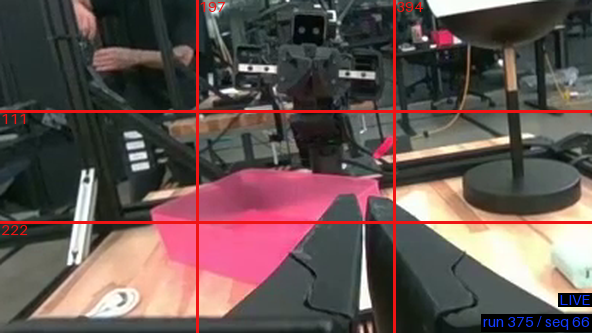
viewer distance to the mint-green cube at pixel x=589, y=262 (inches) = 17.6
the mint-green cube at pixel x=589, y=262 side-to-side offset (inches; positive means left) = -9.3
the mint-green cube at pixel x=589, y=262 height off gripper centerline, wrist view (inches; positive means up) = -8.3
